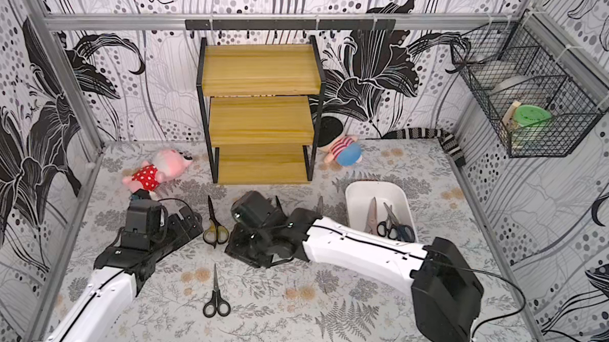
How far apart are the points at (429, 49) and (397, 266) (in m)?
0.758
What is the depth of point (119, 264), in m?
0.586
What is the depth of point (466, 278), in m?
0.508
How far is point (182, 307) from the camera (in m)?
0.897
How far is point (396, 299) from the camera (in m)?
0.899
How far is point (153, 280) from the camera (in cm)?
93.6
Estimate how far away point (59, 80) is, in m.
1.044
